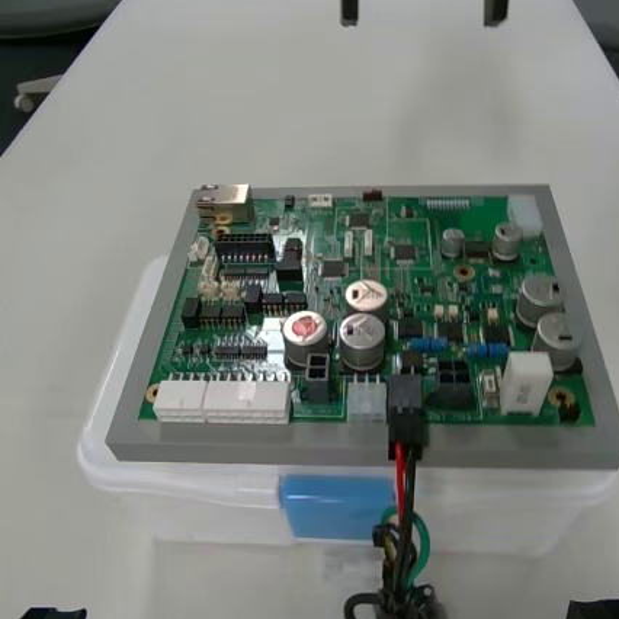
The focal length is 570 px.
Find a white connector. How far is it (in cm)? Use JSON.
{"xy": [221, 403], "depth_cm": 21.1}
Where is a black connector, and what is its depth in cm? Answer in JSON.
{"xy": [406, 403], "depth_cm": 20.2}
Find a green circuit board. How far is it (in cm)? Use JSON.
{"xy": [398, 244], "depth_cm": 27.2}
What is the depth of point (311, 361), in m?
0.216
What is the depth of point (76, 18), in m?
1.850
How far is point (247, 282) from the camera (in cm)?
26.2
